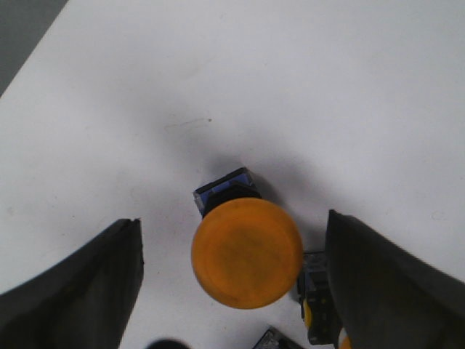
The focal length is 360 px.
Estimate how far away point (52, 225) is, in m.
0.190
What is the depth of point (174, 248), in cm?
19.4
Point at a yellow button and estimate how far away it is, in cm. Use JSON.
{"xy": [248, 251], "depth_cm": 11.9}
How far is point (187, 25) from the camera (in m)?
0.184
